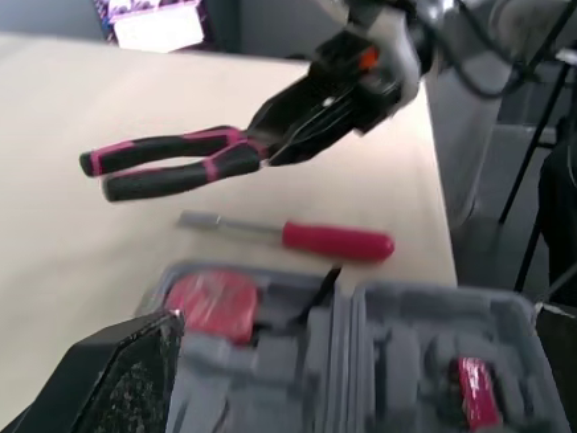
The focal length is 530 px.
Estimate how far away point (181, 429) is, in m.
0.262
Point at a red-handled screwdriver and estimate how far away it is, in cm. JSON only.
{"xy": [342, 242], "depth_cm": 39.4}
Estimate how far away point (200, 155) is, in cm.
29.9
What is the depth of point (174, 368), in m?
0.097
